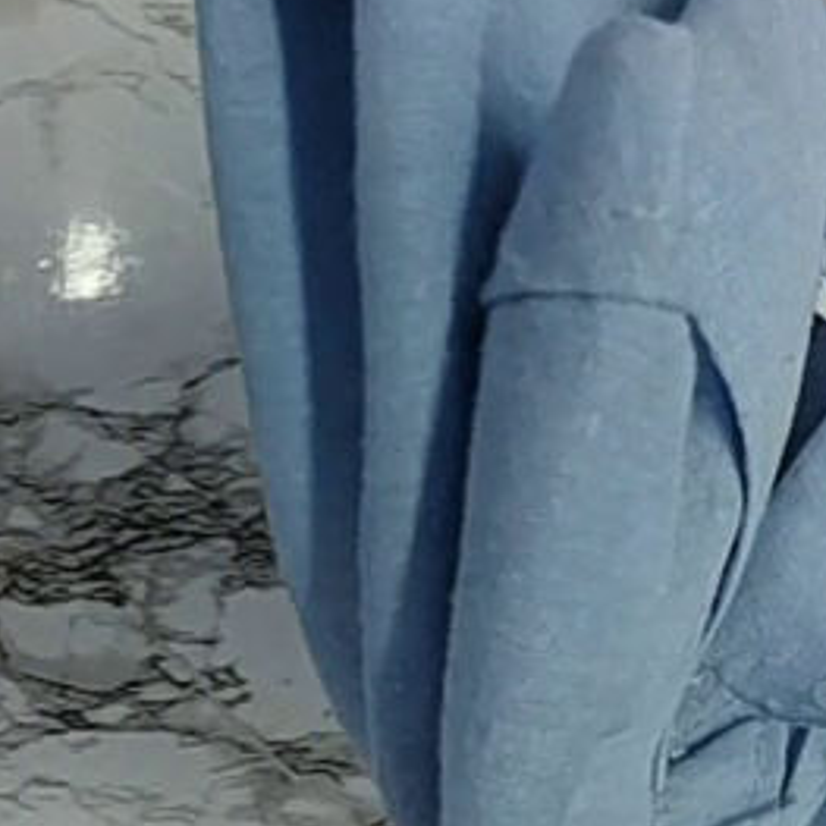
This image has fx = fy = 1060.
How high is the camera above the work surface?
Roughly 27.1 centimetres

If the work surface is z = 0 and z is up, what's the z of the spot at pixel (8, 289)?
Roughly 0.0 centimetres

